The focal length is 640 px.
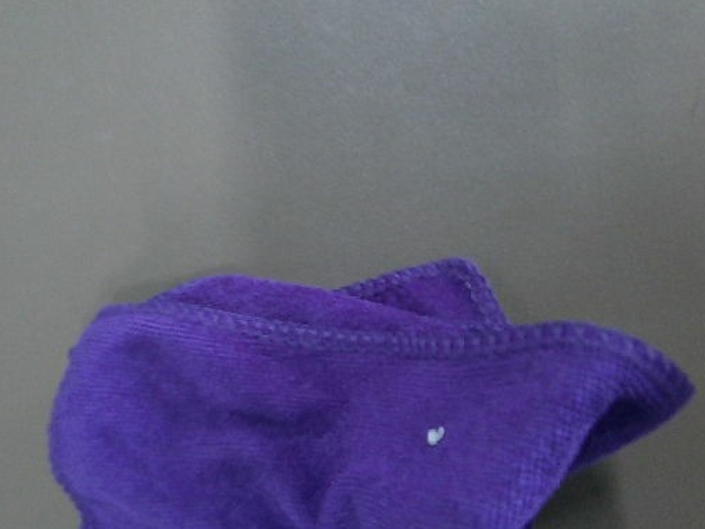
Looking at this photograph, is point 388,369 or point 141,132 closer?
point 388,369

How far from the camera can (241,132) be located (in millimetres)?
195

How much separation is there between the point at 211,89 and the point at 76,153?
0.05 meters

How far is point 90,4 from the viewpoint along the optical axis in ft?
0.67

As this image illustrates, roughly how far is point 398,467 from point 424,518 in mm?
15

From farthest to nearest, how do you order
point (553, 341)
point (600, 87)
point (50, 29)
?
point (50, 29), point (600, 87), point (553, 341)

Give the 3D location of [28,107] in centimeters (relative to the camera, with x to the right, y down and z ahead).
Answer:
(-10.4, -5.0, 20.4)

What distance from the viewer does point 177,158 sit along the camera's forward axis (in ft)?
0.65

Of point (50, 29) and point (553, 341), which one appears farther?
point (50, 29)

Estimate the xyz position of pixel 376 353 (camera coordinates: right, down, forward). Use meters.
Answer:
(0.006, 0.024, 0.173)

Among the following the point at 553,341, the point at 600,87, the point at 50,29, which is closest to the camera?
the point at 553,341

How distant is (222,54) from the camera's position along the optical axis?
0.20 metres

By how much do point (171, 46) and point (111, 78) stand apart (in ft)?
0.07

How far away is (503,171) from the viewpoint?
18.6 cm

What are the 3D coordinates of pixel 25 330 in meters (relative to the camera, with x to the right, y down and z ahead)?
(-0.103, 0.021, 0.200)

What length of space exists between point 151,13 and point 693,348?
0.618 feet

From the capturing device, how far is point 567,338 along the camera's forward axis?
0.16 meters

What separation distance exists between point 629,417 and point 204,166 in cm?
13.9

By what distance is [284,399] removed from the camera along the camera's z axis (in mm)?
174

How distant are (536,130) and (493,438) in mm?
88

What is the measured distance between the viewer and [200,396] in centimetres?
17.4

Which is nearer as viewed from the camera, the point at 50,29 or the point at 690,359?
the point at 690,359

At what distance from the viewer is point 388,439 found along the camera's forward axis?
0.541ft
